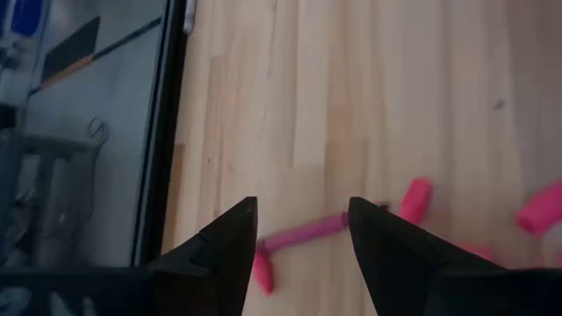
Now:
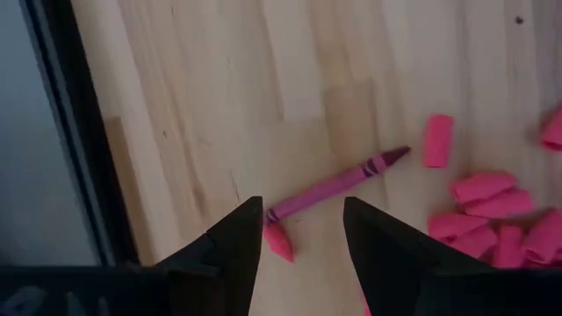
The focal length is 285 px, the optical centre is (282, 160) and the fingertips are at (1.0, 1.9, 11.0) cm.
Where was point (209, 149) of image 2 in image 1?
[234, 177]
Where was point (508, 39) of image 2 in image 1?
[490, 120]
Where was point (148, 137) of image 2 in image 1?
[198, 162]
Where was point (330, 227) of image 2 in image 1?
[311, 268]
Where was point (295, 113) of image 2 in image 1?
[302, 158]
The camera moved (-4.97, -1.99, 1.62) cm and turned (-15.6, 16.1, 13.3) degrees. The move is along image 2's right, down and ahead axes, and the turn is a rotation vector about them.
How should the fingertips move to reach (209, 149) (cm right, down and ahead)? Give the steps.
In image 1: (234, 177)
Lens distortion: small
Without the rotation = (234, 177) rotated by (15.6, -16.1, -13.3) degrees = (140, 119)
Disparity in x = 140 - 209 = -69 px
Pixels from centre = 140 - 282 = -142 px
Depth = (focal length * move right - pixels from centre * move ahead) / disparity = (285 * (-4.97) - (-142) * 1.62) / (-69) = (-1416.45 - (-230.04)) / (-69) = -1186.41 / (-69) = 17.2 cm
Right of the camera = (x - centre x) * depth / focal length = (209 - 282) * 17.2 / 285 = -4.4 cm
Down from the camera = (y - centre y) * depth / focal length = (149 - 160) * 17.2 / 285 = -0.7 cm
Offset = (right, down, depth) - fingertips = (-4.4, -0.7, 17.2) - (1.0, 1.9, 11.0) = (-5.4, -2.6, 6.2) cm
Is that point where the fingertips would close? no
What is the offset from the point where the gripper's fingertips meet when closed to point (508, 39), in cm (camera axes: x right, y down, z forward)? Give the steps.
In image 1: (490, 120)
Lens distortion: small
Without the rotation = (490, 120) rotated by (15.6, -16.1, -13.3) degrees = (377, 11)
Disparity in x = 377 - 508 = -131 px
Pixels from centre = 377 - 282 = 95 px
Depth = (focal length * move right - pixels from centre * move ahead) / disparity = (285 * (-4.97) - 95 * 1.62) / (-131) = (-1416.45 - 153.9) / (-131) = -1570.35 / (-131) = 12.0 cm
Right of the camera = (x - centre x) * depth / focal length = (508 - 282) * 12.0 / 285 = 9.5 cm
Down from the camera = (y - centre y) * depth / focal length = (39 - 160) * 12.0 / 285 = -5.1 cm
Offset = (right, down, depth) - fingertips = (9.5, -5.1, 12.0) - (1.0, 1.9, 11.0) = (8.5, -7.0, 1.0) cm
Is that point where the fingertips would close? no
